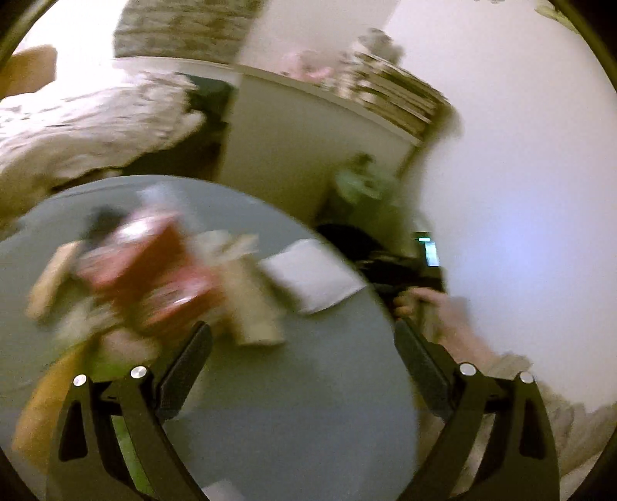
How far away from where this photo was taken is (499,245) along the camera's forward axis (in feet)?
1.300

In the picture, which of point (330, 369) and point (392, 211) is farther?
point (392, 211)

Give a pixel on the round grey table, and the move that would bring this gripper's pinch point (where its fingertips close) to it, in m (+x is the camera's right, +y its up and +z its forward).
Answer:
[292,416], offset (-0.008, -0.099, 0.036)

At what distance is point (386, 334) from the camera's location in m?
0.272

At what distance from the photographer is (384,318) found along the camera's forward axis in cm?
29.0

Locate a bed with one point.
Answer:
[76,127]

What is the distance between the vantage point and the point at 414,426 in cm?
18.5

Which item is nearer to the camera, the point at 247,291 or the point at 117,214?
the point at 247,291

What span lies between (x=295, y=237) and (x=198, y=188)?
0.171 meters

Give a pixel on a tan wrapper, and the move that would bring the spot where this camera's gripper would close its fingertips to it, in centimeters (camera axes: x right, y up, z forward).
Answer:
[246,304], offset (-4.8, -0.6, 6.5)

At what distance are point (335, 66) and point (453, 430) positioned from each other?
6.157 feet

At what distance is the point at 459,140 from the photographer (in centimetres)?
52.7

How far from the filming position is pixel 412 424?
0.614ft

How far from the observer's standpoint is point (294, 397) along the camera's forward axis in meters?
0.180

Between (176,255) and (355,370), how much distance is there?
0.661 feet

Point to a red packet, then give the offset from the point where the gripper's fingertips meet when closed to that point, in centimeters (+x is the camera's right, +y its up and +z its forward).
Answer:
[154, 270], offset (-11.1, 2.5, 2.3)

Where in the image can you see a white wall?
(520,192)

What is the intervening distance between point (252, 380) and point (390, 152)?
0.740 metres

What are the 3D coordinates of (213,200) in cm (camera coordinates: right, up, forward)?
(-13.2, 8.4, 32.6)

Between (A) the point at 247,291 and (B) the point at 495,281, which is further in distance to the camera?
(B) the point at 495,281

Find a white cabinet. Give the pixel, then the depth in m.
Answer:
(300, 143), 0.643 m

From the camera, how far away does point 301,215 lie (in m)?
0.822

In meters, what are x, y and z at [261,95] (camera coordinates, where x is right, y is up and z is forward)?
(-0.114, 0.440, 0.533)
